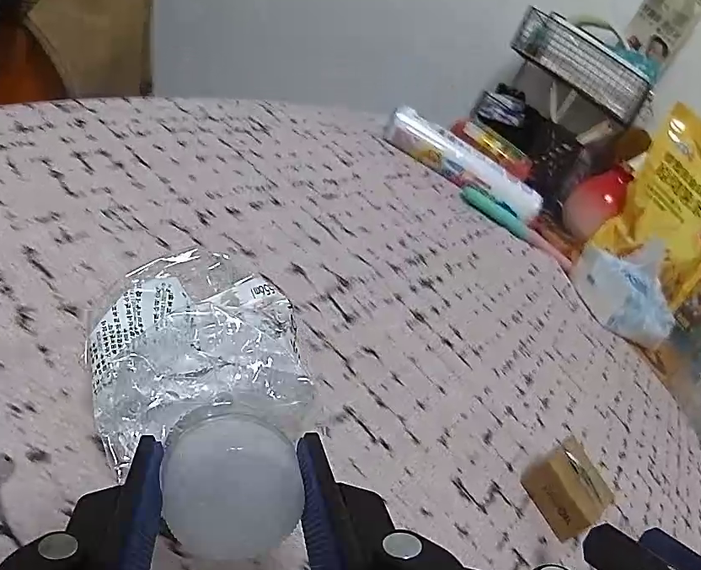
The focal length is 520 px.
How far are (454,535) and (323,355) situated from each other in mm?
108

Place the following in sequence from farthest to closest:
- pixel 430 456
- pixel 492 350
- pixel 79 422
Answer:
1. pixel 492 350
2. pixel 430 456
3. pixel 79 422

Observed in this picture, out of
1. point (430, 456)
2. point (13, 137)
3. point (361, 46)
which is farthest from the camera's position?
point (361, 46)

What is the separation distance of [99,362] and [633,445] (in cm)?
40.2

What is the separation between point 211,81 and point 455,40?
759 millimetres

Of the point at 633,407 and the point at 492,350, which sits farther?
the point at 633,407

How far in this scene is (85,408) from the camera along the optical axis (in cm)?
16.4

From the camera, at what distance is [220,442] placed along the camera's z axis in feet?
0.35

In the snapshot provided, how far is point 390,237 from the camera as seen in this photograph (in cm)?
39.6

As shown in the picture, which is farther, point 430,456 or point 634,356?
point 634,356

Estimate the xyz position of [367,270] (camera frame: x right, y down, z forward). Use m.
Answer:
(0.011, -0.010, 0.340)

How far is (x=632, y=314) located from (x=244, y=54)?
1.23 m

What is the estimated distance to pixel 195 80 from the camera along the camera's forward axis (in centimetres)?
146.7

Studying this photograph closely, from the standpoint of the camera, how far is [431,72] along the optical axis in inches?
42.87

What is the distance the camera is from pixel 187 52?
57.69 inches

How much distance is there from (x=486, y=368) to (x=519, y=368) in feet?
0.13

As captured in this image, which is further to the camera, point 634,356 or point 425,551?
point 634,356

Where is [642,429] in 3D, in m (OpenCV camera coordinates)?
(0.274, 0.121, 0.405)

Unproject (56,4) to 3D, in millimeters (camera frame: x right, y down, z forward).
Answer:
(-307, -327, 452)

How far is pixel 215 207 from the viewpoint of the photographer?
1.010 feet

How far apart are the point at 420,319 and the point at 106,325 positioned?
8.35 inches

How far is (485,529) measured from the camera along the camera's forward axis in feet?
0.73

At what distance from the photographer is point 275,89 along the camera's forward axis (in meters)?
1.32
